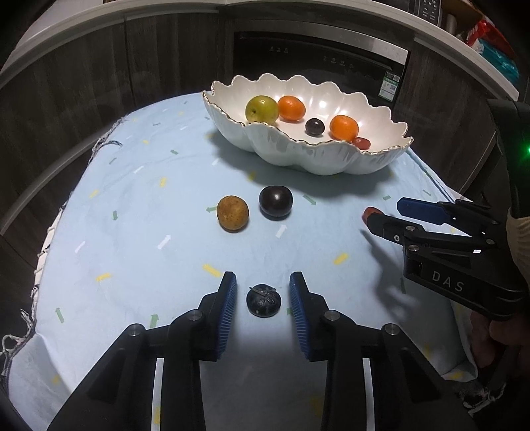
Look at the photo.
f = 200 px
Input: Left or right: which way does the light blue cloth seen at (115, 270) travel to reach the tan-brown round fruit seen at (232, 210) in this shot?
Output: Right
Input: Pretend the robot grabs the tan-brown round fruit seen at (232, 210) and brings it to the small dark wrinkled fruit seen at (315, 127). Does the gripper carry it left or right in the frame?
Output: Right
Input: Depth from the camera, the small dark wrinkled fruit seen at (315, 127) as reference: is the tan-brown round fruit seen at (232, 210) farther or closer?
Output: Closer
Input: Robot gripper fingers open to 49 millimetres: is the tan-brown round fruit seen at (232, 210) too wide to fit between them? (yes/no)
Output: No
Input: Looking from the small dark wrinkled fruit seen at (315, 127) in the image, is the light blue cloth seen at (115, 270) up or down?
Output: Down
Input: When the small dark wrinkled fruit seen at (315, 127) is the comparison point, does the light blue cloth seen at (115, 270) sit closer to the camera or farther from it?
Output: Closer
